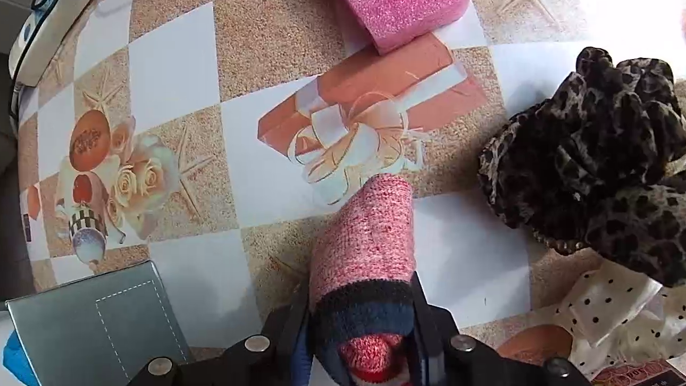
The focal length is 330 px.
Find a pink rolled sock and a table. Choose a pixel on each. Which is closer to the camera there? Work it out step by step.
Pink rolled sock: pixel (367, 262), depth ≈ 8.7 cm
Table: pixel (197, 60), depth ≈ 14.8 cm
Depths: 8.7 < 14.8
Answer: pink rolled sock
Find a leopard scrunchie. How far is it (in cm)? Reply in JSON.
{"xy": [606, 167], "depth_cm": 8.7}
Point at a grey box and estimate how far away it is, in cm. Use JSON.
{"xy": [101, 332], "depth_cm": 10.4}
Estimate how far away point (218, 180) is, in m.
0.150
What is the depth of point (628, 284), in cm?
9.1
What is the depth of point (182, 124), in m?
0.151
